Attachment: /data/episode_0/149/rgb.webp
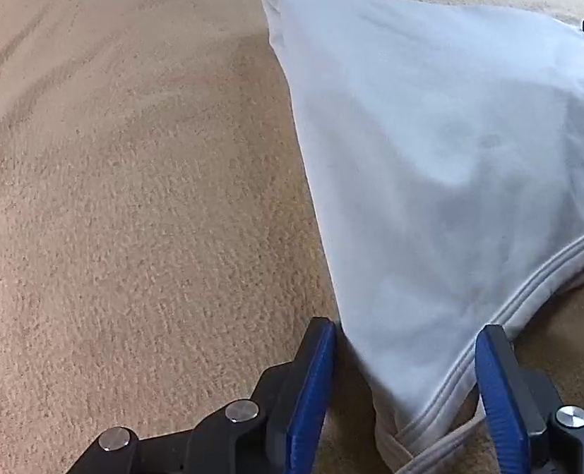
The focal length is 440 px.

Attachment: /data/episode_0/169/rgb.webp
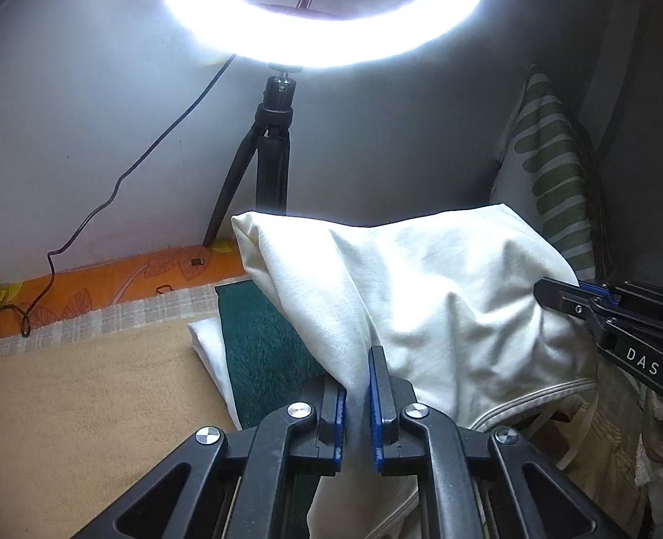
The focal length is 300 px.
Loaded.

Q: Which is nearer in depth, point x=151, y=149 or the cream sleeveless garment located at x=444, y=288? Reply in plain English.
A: The cream sleeveless garment located at x=444, y=288 is nearer the lens.
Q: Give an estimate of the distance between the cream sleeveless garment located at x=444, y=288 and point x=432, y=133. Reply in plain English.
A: Around 35.1 cm.
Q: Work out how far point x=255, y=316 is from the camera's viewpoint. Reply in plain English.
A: I'd estimate 19.2 cm.
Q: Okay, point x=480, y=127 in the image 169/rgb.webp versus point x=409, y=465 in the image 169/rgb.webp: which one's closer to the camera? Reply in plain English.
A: Point x=409, y=465 in the image 169/rgb.webp is nearer the lens.
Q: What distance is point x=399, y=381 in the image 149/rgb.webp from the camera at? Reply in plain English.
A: Somewhere near 11.8 cm.
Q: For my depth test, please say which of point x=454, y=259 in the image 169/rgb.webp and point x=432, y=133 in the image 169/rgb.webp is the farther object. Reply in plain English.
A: I think point x=432, y=133 in the image 169/rgb.webp.
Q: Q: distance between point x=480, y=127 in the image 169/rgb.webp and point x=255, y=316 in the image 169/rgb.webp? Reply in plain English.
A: Somewhere around 52.2 cm.
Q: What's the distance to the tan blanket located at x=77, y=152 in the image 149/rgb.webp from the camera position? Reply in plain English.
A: The tan blanket located at x=77, y=152 in the image 149/rgb.webp sits about 15.0 cm away.
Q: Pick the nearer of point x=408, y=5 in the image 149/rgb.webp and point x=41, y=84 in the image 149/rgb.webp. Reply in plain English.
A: Point x=41, y=84 in the image 149/rgb.webp is nearer the lens.
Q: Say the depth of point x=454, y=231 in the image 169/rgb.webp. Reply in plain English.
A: 19.1 cm.
